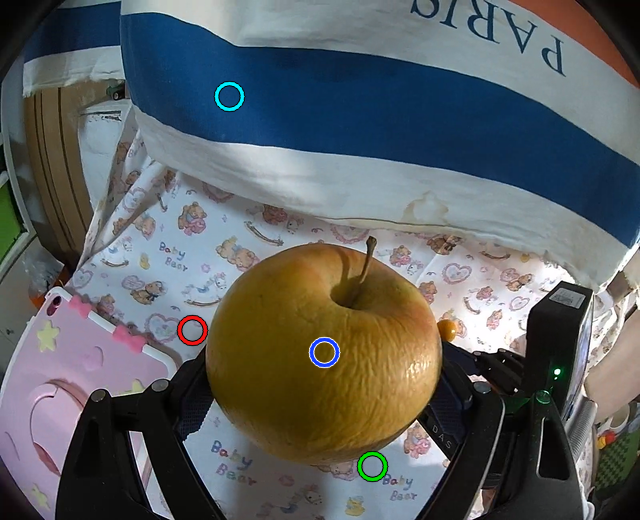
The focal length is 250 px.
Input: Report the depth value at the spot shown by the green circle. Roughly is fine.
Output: 0.14 m
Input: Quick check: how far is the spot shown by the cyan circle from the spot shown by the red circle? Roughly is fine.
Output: 0.19 m
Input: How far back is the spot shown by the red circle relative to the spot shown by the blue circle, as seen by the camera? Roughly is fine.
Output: 0.13 m
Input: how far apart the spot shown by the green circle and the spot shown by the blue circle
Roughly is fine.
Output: 0.16 m
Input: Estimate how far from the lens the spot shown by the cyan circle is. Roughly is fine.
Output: 0.09 m
